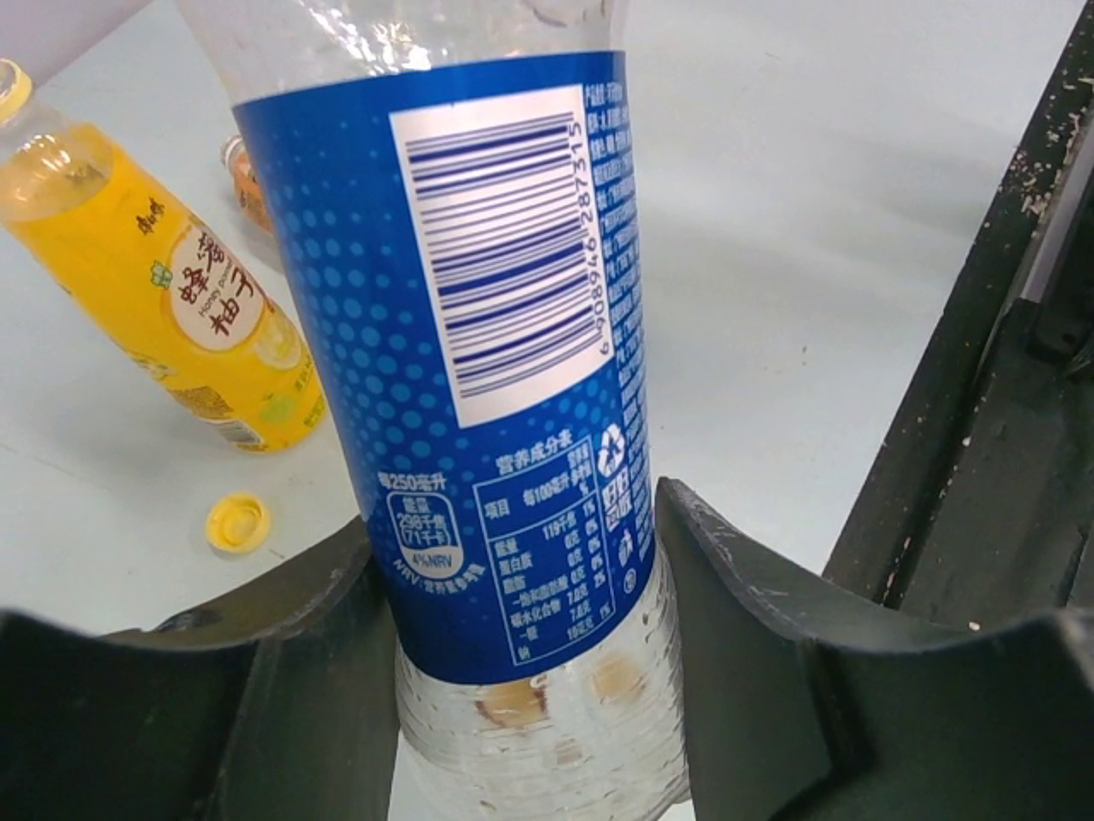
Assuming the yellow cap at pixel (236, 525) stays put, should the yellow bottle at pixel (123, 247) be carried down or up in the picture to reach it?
down

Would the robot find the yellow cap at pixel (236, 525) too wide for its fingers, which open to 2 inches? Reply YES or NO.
NO

